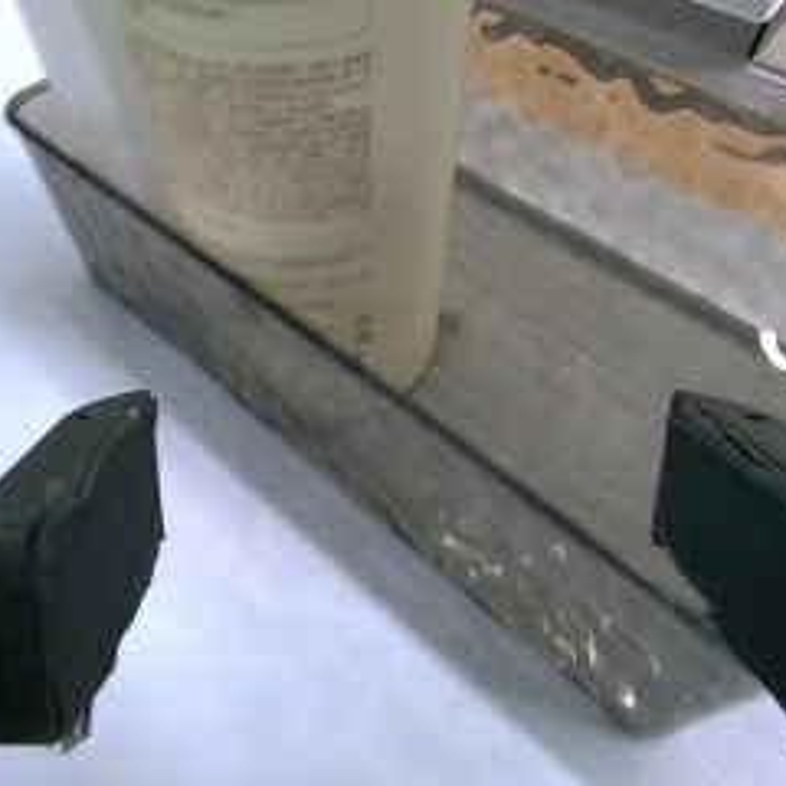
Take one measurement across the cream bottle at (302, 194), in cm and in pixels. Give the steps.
True size ≈ 7.1 cm
Edges: (168, 194), (450, 194)
Apparent size = 450 − 168 = 282 px
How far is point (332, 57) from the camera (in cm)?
13.2
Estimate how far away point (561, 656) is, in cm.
18.6
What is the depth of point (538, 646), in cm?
19.3
